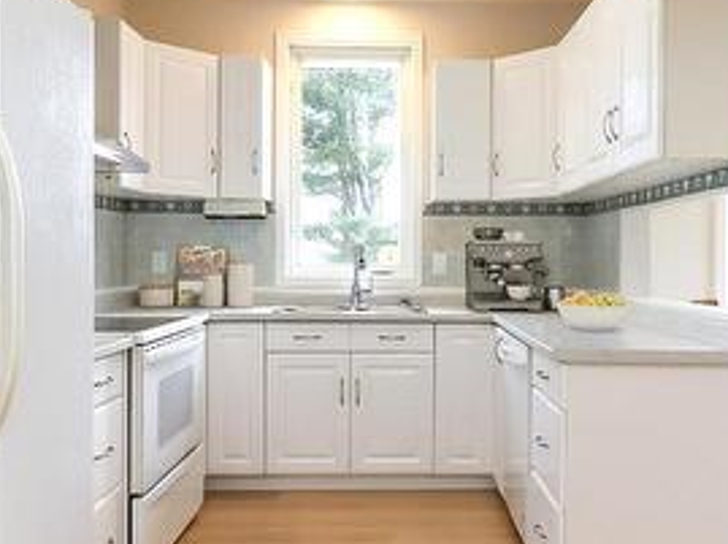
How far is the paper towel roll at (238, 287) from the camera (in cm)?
425.0
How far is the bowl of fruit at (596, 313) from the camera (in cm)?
292.4
